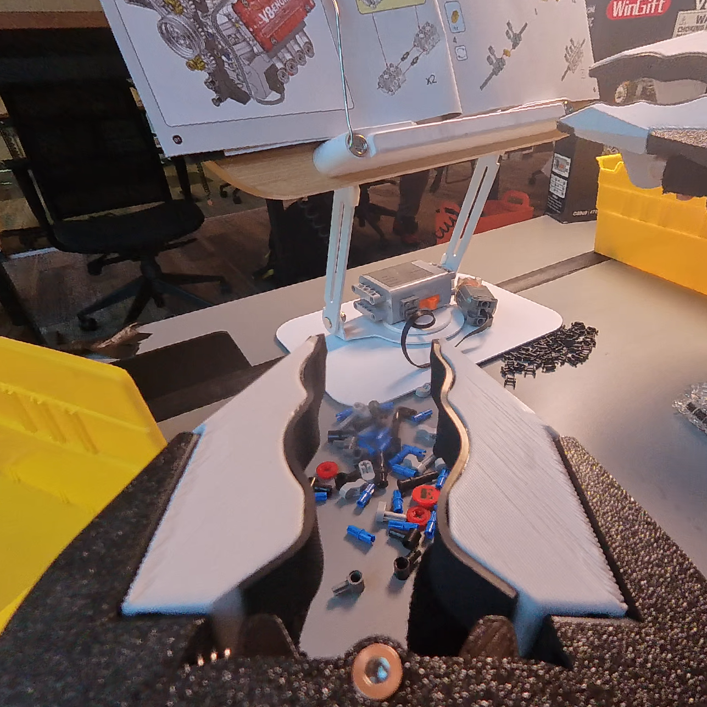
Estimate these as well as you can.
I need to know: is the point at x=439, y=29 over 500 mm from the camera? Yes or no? No.
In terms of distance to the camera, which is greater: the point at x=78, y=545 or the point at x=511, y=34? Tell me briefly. The point at x=511, y=34 is further.
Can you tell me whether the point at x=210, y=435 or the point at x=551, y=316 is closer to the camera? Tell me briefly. Looks like the point at x=210, y=435.
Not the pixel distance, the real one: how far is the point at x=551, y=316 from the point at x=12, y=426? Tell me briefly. Around 394 mm.
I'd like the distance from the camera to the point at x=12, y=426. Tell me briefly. The point at x=12, y=426 sits about 247 mm away.
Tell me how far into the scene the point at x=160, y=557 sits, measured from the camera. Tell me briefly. Looks like 69 mm.
